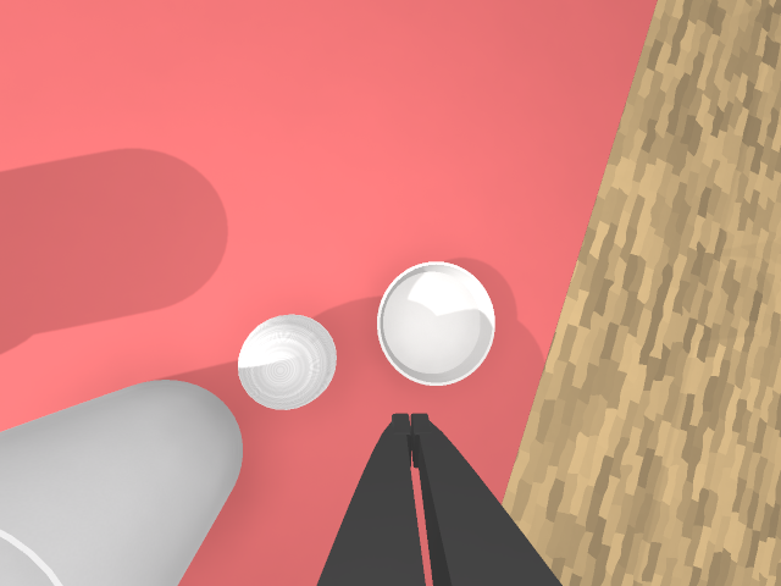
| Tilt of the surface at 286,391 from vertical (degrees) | 64° |
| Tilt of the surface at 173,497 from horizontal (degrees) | 90° |
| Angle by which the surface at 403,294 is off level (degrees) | 0° |
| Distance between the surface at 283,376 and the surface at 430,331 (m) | 0.112m |
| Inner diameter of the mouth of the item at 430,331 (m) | 0.087m |
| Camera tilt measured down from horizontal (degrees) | 79° |
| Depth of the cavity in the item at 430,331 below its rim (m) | 0.011m |
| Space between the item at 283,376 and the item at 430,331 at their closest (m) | 0.031m |
